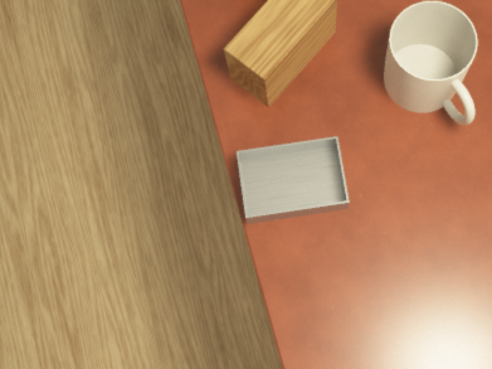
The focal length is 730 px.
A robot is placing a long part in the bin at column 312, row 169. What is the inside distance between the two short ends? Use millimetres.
104mm.

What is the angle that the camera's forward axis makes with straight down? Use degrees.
18 deg.

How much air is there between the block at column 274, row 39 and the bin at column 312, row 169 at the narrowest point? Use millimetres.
55mm.

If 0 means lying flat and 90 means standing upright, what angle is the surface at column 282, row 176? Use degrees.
0 deg.

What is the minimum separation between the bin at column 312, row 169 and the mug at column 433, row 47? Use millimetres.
81mm.

